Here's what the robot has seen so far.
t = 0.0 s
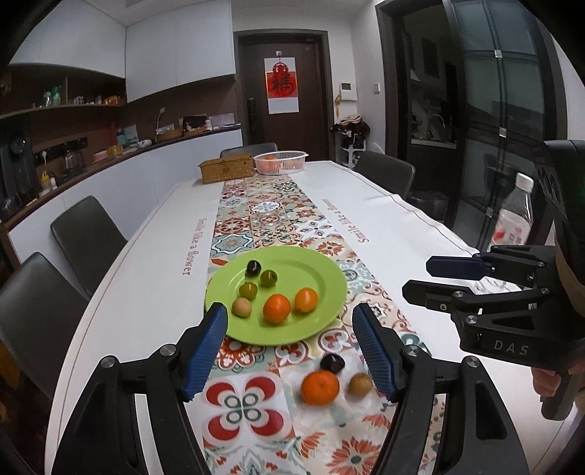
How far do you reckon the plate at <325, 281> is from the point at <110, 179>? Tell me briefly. Looks like 1464 mm.
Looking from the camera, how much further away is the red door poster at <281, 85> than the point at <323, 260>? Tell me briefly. The red door poster at <281, 85> is 1562 mm farther back.
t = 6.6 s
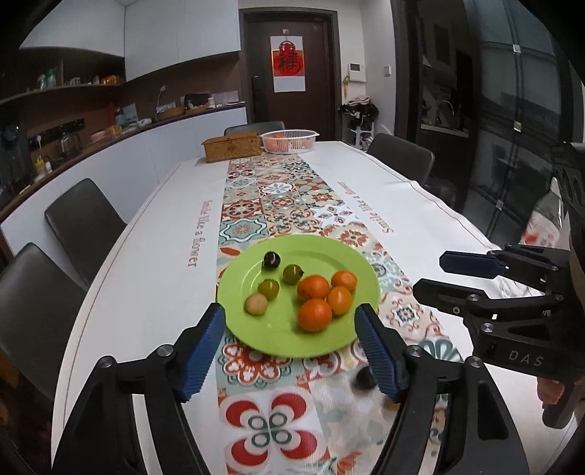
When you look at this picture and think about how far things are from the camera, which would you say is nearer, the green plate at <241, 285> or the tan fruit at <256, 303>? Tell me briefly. The tan fruit is closer.
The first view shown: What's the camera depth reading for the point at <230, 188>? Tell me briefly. Roughly 890 mm.
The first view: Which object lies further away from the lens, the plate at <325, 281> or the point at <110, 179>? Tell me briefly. The point at <110, 179> is the farther one.
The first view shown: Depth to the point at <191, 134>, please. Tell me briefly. Somewhere near 1699 mm.
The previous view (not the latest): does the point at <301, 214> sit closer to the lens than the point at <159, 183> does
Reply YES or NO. YES.
